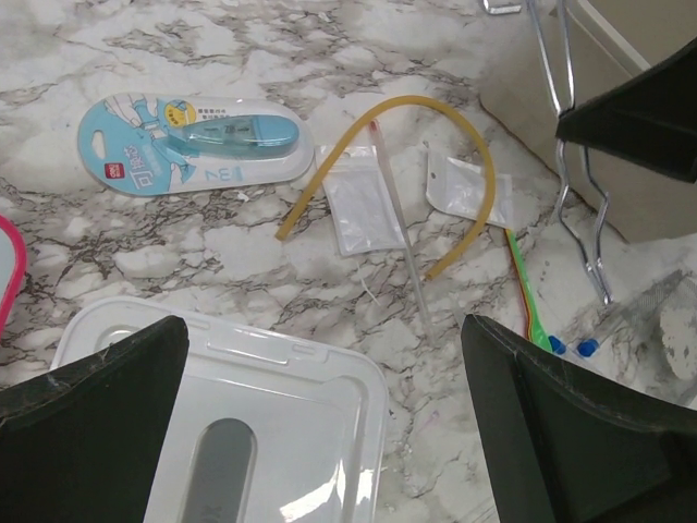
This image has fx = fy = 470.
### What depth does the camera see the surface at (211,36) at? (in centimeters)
About 38.4 centimeters

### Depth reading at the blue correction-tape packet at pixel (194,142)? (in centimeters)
About 33.6 centimeters

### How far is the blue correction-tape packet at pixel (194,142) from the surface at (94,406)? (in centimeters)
About 27.6 centimeters

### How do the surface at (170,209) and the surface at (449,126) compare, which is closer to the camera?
The surface at (170,209)

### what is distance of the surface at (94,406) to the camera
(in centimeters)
About 9.2 centimeters

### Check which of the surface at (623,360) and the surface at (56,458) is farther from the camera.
The surface at (623,360)

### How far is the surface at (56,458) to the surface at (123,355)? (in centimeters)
About 3.0 centimeters

